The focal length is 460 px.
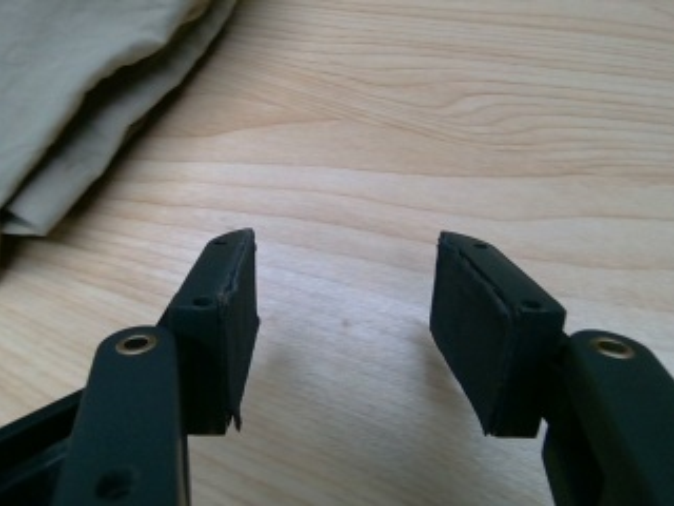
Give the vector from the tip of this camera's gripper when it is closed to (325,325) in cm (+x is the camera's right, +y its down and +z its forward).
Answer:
(-0.5, 1.2, 0.7)

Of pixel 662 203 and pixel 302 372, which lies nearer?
pixel 302 372

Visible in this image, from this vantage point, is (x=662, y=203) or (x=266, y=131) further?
(x=266, y=131)

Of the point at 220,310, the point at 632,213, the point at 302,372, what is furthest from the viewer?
the point at 632,213

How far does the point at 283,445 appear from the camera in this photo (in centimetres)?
10.4

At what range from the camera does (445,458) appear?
102 mm

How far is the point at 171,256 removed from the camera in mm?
132

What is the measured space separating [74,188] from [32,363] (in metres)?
0.057

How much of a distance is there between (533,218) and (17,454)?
5.14 inches

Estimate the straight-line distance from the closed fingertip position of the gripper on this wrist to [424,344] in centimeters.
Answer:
2.6

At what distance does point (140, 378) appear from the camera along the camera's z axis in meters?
0.059

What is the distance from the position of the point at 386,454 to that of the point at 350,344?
0.027 meters

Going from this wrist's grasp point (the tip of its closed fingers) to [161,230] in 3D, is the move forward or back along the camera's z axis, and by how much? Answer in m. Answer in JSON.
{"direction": "forward", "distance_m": 0.025}

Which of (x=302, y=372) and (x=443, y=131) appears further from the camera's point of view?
(x=443, y=131)

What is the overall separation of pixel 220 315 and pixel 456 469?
65 mm

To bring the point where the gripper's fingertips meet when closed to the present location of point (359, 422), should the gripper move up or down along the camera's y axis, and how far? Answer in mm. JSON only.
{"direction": "down", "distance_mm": 33}

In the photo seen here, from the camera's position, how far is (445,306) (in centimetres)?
9.4

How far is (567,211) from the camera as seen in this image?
0.136m

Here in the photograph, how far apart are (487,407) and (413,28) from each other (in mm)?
160

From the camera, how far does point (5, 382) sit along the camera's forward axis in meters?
0.113

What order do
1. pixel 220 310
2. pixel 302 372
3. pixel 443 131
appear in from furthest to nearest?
pixel 443 131 > pixel 302 372 > pixel 220 310

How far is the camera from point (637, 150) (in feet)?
0.483

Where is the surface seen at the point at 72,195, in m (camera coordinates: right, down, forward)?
(-0.085, -0.019, 0.142)

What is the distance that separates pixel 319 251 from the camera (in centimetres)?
13.1

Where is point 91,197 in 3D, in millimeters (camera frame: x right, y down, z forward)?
(-81, -18, 146)

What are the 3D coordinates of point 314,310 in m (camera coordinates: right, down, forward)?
(-0.006, 0.015, 0.122)

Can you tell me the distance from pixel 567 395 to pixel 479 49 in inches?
5.86
